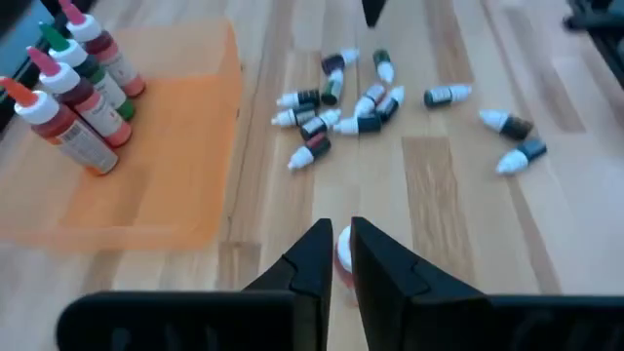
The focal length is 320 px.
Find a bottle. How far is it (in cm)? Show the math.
Location: (53, 120)
Opposite edges: (45, 138), (67, 107)
Size in pixels = √((67 − 45)² + (138 − 107)²) = 38 px
True size ≈ 3.4 cm
Depth = focal length × true size ÷ size in pixels = 320 × 3.4 ÷ 38 = 28.6 cm
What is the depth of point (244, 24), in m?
0.456
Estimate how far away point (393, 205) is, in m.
0.287
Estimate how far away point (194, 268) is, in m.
0.276
